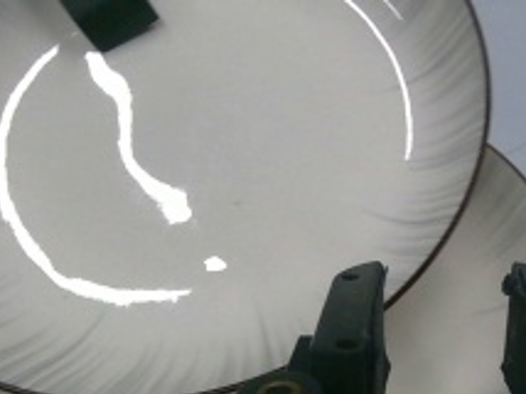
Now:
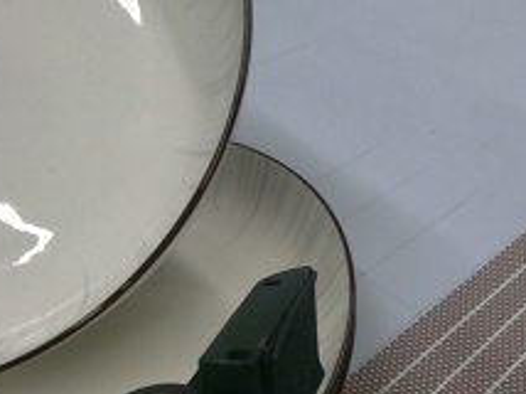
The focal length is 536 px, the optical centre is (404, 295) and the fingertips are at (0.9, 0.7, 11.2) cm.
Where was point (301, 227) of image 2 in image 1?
[501, 221]
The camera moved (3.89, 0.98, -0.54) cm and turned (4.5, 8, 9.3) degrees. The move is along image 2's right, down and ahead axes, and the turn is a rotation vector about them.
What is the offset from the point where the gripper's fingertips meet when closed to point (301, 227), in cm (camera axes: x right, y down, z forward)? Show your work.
In image 1: (501, 221)
Lens distortion: small
Corrected for the turn = (501, 221) rotated by (-4.5, -8, -9.3) degrees = (415, 256)
Parallax in x = 415 - 301 = 114 px
Pixels from centre = 415 - 404 = 11 px
Depth = (focal length · move right - pixels from centre · move ahead) / parallax = (536 · 3.89 - 11 · (-0.54)) / 114 = (2085.04 - (-5.94)) / 114 = 2090.98 / 114 = 18.3 cm
Right of the camera = (x - centre x) · depth / focal length = (301 - 404) · 18.3 / 536 = -3.5 cm
Down from the camera = (y - centre y) · depth / focal length = (227 - 295) · 18.3 / 536 = -2.3 cm
Offset = (right, down, depth) - fingertips = (-3.5, -2.3, 18.3) - (0.9, 0.7, 11.2) = (-4.4, -3.0, 7.1) cm
If I closed now, would that point be between the fingertips? no
